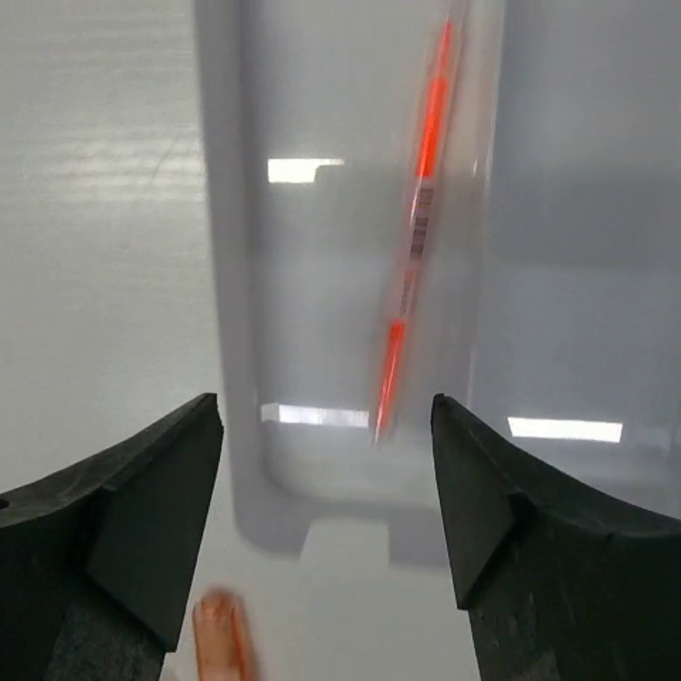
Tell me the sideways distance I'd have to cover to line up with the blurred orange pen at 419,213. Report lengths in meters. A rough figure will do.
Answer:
0.03 meters to the right, more or less.
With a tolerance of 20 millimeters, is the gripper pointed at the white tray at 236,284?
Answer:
no
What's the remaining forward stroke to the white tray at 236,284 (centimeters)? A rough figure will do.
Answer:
7 centimeters forward.
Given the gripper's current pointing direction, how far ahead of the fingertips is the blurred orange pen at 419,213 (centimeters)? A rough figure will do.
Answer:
Estimated 8 centimeters.
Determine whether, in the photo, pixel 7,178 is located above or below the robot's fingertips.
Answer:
In the photo, pixel 7,178 is above the robot's fingertips.
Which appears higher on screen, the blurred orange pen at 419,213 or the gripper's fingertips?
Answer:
The blurred orange pen at 419,213 is higher in the picture.
